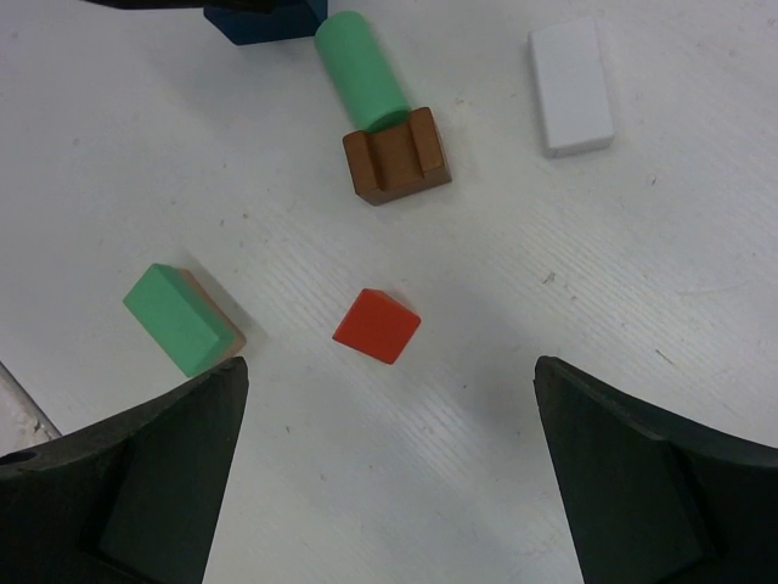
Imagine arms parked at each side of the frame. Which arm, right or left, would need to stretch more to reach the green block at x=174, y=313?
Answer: right
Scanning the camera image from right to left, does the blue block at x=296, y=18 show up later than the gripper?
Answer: yes
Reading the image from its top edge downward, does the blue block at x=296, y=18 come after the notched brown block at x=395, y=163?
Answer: no
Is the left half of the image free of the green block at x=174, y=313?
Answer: no
